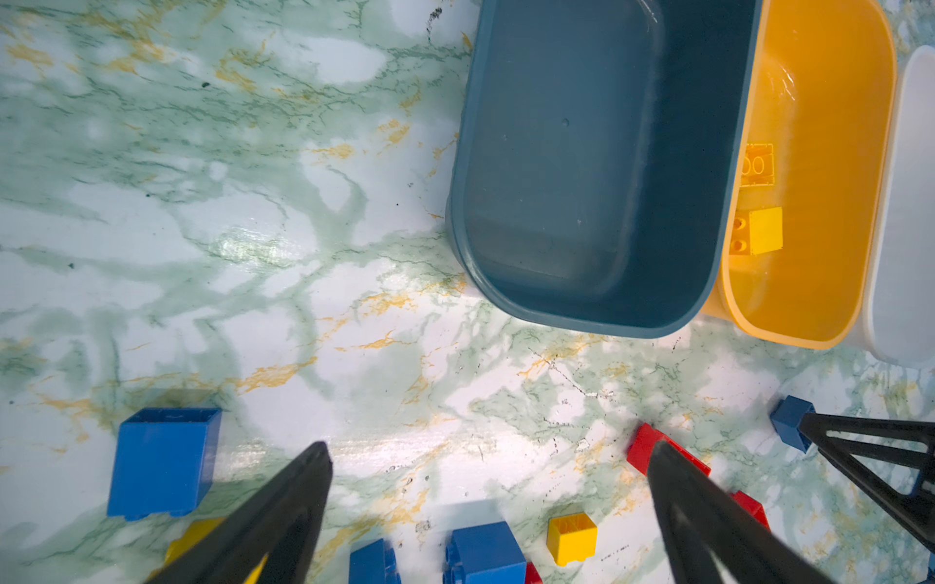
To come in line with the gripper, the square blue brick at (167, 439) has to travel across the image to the right.
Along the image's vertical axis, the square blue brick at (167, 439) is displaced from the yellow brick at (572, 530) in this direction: up.
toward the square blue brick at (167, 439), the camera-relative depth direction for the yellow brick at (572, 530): closer
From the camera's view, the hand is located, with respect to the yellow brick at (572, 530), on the left.
